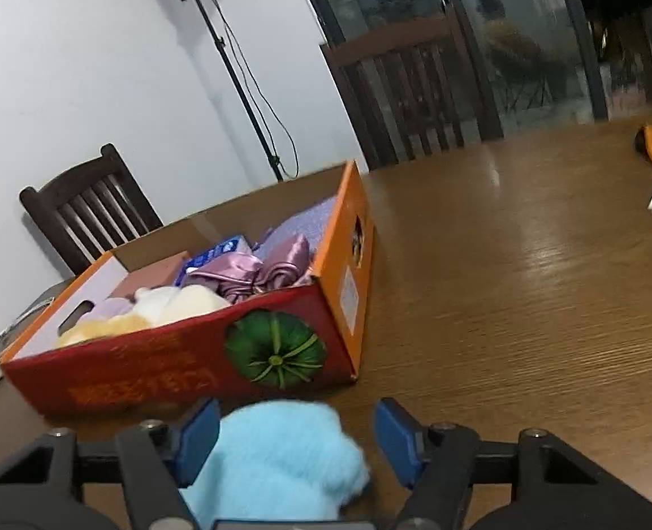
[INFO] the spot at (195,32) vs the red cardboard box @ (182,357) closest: The red cardboard box @ (182,357).
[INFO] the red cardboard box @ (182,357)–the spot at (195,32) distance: 186.2 cm.
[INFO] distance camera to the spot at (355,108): 114.5 cm.
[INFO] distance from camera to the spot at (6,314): 71.4 cm.
